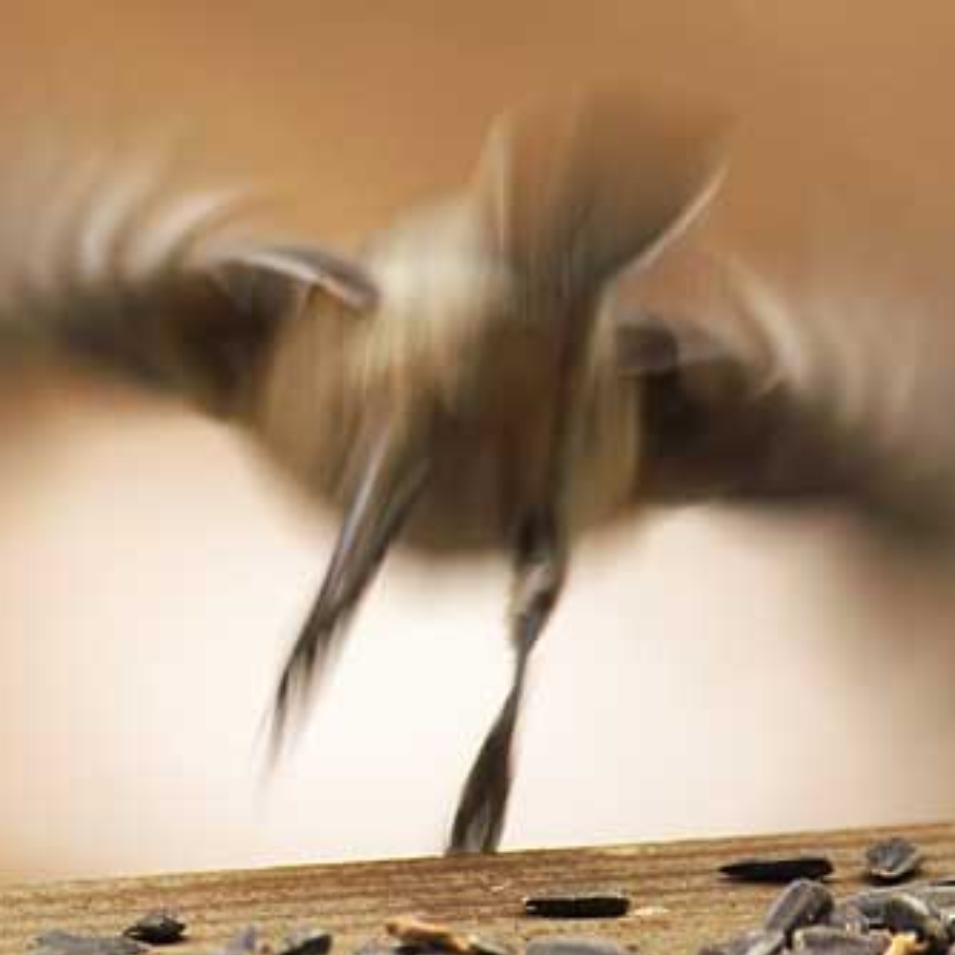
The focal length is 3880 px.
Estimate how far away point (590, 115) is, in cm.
42.8
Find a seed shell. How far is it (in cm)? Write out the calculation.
Pixel: (779, 867)
Opposite edges: (719, 870), (833, 864)
Size in the image = √((833 - 719)² + (870 - 864)²) = 114 px
Actual size ≈ 1.1 cm
Depth = focal length × actual size / size in the image = 3880 × 1.1 / 114 = 37.4 cm
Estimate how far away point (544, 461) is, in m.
0.438
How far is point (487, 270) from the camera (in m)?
0.434
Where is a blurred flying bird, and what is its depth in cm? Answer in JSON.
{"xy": [450, 364], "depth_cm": 43.5}
